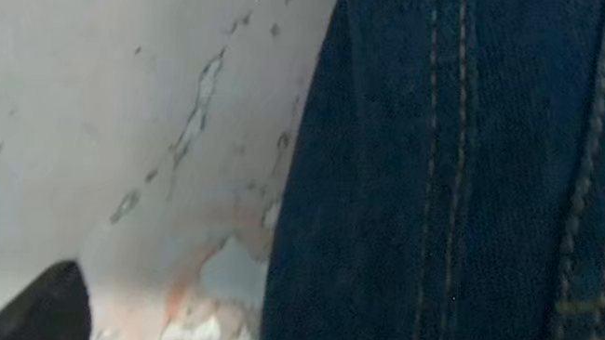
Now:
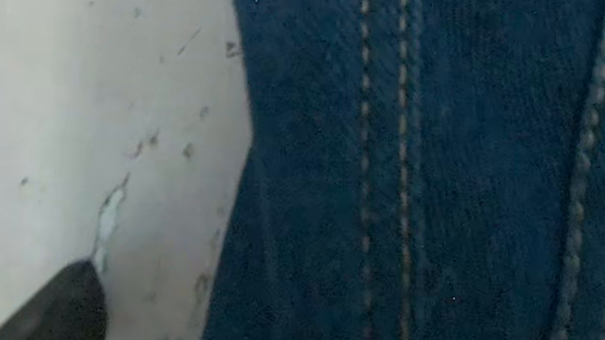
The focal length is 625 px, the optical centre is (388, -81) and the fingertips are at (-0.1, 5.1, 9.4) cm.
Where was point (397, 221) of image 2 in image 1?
[452, 81]
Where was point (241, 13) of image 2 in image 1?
out of view
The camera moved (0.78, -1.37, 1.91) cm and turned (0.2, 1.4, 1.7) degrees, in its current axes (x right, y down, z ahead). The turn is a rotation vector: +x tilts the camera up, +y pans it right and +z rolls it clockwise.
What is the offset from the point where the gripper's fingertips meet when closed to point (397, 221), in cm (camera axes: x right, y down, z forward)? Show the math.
Same point in image 1: (452, 81)
Lens distortion: small
Corrected for the turn = (452, 81) rotated by (-0.2, -1.4, -1.7) degrees = (441, 81)
Shift in y = 81 − 221 = -140 px
Pixels from centre = 81 − (-81) = 162 px
Depth = (focal length × move down − pixels from centre × move ahead) ÷ shift = (625 × (-1.37) − 162 × 1.91) ÷ (-140) = (-856.25 − 309.42) ÷ (-140) = -1165.67 ÷ (-140) = 8.3 cm
Right of the camera ≈ 0.1 cm
Down from the camera ≈ 3.7 cm
From the fingertips = (right, down, depth) − fingertips = (0.1, 3.7, 8.3) − (-0.1, 5.1, 9.4) = (0.2, -1.4, -1.1) cm
Between the fingers? maybe
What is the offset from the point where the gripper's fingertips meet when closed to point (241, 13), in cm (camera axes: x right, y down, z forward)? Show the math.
Same point in image 1: out of view, so can't triangulate
Depth ≈ 8.8 cm
Right of the camera = (x − centre x) × depth ÷ focal length = (241 − 388) × 8.8 ÷ 625 = -2.1 cm
Down from the camera = (y − centre y) × depth ÷ focal length = (13 − (-81)) × 8.8 ÷ 625 = 1.3 cm
From the fingertips = (right, down, depth) − fingertips = (-2.1, 1.3, 8.8) − (-0.1, 5.1, 9.4) = (-2.0, -3.8, -0.6) cm
Between the fingers? no
